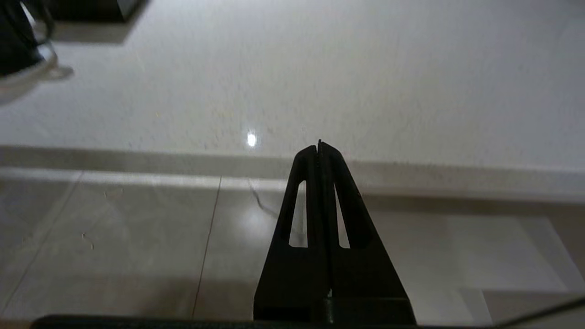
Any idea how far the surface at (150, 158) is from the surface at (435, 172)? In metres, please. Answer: about 0.279 m
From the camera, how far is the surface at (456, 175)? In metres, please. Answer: about 0.287 m
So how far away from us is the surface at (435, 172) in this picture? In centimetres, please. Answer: about 28.7 cm
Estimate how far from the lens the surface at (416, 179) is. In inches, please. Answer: about 11.3 in
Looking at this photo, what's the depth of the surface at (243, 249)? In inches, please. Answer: about 14.2 in
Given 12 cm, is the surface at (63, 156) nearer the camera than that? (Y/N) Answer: N
